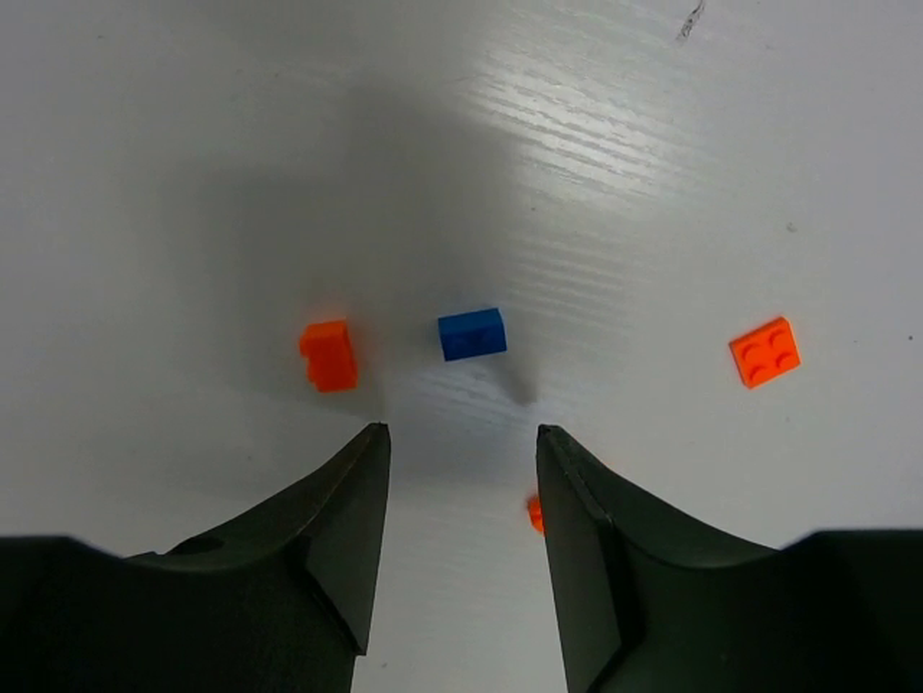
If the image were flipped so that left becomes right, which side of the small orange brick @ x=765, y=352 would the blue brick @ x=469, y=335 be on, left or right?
right
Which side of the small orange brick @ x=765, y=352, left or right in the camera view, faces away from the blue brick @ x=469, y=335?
right
